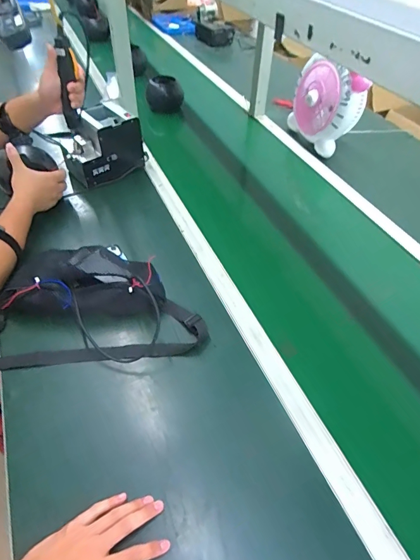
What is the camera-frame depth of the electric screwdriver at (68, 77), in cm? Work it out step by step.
Edges: (61, 26), (74, 131)
Physical size parallel to the image plane: about 24.2 cm
Apparent size = sqrt((74 - 61)^2 + (131 - 26)^2) = 106 px
Focal length: about 370 px
Depth = focal length * physical size / apparent size = 370 * 24.2 / 106 = 84.5 cm
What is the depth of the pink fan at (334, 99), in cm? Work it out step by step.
Edges: (360, 75), (318, 155)
Physical size parallel to the image plane: about 25.3 cm
Apparent size = sqrt((360 - 318)^2 + (155 - 75)^2) = 90 px
Depth = focal length * physical size / apparent size = 370 * 25.3 / 90 = 104.0 cm
